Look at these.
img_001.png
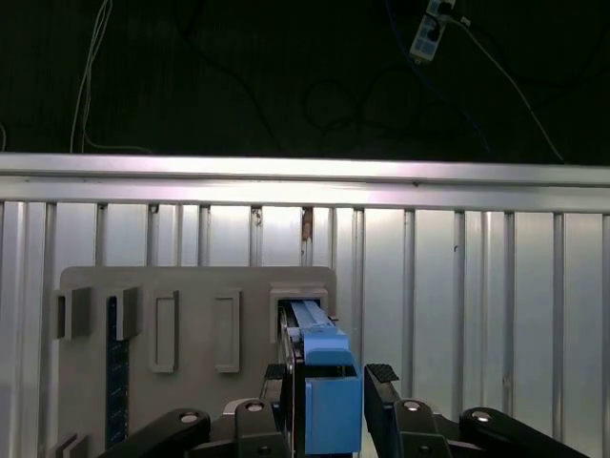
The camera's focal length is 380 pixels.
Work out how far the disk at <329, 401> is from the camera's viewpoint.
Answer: 133 millimeters
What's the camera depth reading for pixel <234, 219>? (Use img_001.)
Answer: 294 millimeters
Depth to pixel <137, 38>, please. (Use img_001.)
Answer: 1141 millimeters
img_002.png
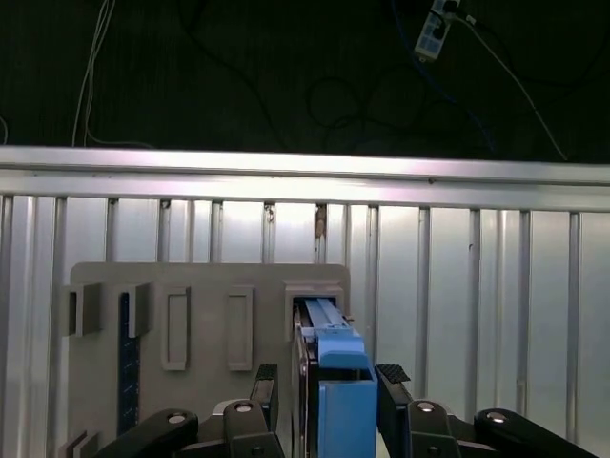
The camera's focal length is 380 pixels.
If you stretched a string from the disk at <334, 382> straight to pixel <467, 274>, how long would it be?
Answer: 200 millimeters
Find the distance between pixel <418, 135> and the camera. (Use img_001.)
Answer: 1142 millimeters
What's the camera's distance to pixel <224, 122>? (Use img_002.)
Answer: 1127 millimeters
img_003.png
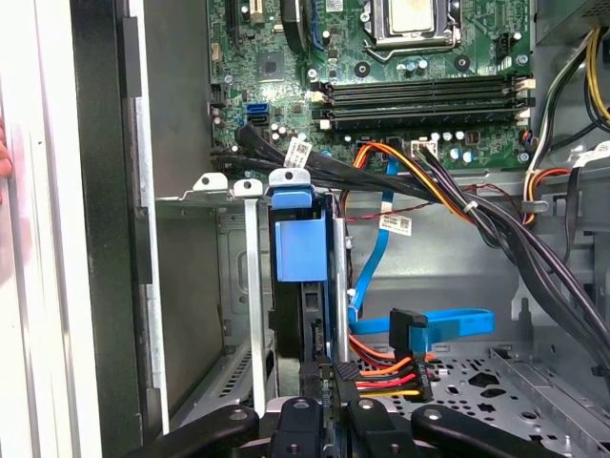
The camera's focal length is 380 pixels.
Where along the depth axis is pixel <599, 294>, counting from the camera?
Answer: 277 millimeters
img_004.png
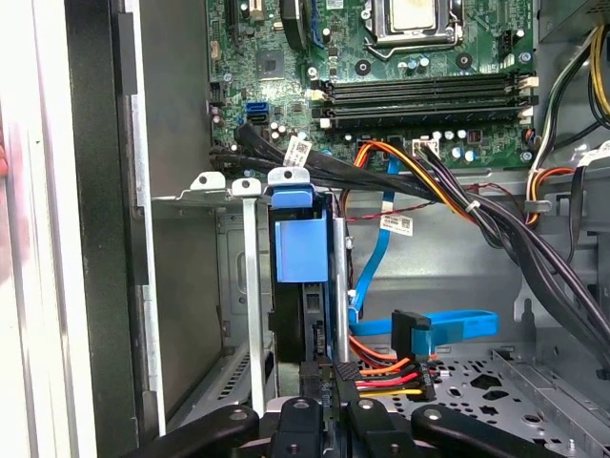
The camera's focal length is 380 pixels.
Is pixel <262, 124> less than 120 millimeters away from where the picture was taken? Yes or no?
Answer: no
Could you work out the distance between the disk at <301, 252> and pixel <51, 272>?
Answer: 295 millimeters
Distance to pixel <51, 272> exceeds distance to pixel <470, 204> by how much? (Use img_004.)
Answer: 111 millimeters
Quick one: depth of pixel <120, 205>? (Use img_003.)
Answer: 149 millimeters
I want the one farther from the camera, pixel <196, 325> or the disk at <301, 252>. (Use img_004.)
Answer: pixel <196, 325>
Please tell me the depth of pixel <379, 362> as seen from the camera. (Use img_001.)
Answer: 292 millimeters
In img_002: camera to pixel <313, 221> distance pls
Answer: 291 millimeters
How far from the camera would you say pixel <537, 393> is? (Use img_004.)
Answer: 228 millimeters
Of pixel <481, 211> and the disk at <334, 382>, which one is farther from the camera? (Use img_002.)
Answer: pixel <481, 211>
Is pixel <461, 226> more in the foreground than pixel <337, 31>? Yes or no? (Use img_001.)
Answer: yes
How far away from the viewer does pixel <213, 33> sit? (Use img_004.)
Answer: 296 millimeters
